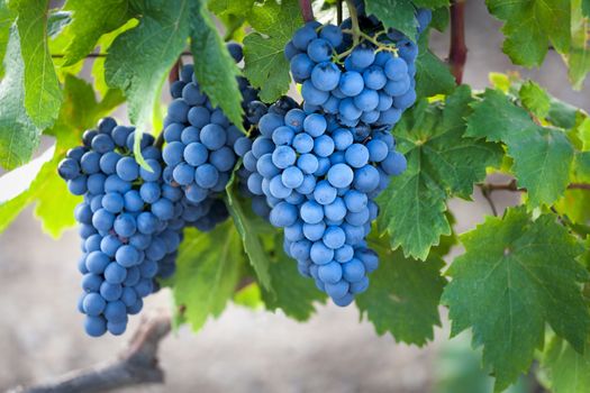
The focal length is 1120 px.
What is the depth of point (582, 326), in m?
0.779
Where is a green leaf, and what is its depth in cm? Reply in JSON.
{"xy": [432, 172], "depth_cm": 76.9}
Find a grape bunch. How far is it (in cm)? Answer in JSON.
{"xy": [119, 224], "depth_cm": 76.7}
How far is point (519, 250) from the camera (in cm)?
79.5
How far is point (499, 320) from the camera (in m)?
0.785
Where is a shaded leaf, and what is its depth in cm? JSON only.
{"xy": [207, 273], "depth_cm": 93.4}
